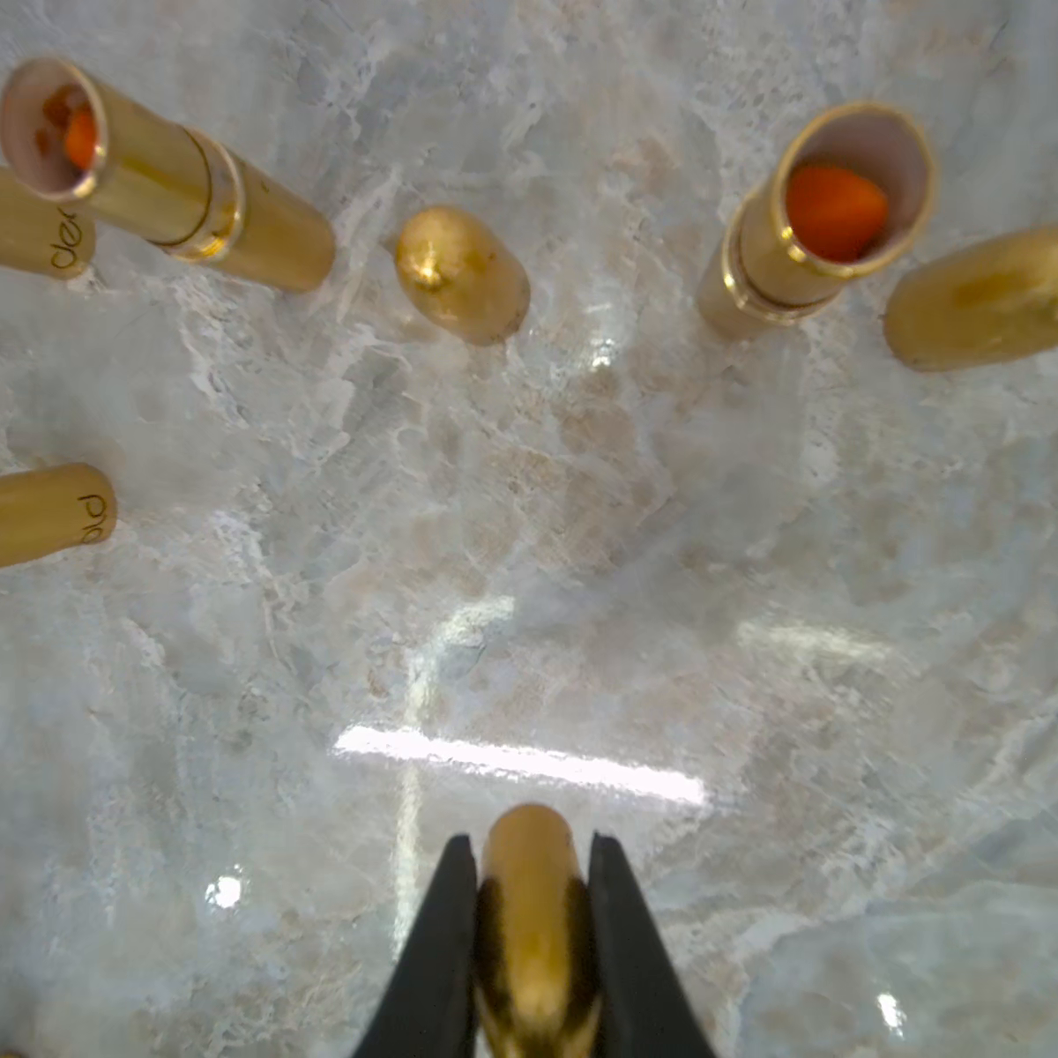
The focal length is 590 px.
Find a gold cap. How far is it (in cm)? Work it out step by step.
Position in the image: (464, 280)
Edges: (423, 314), (498, 239)
Size in the image = sqrt((498 - 423)**2 + (314 - 239)**2) = 106 px
True size ~ 1.7 cm
Depth = focal length * true size / size in the image = 590 * 1.7 / 106 = 9.5 cm
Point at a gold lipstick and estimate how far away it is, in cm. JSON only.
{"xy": [93, 148], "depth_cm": 7.9}
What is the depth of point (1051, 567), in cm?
12.3
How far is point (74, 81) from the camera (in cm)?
7.7
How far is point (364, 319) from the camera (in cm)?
13.5
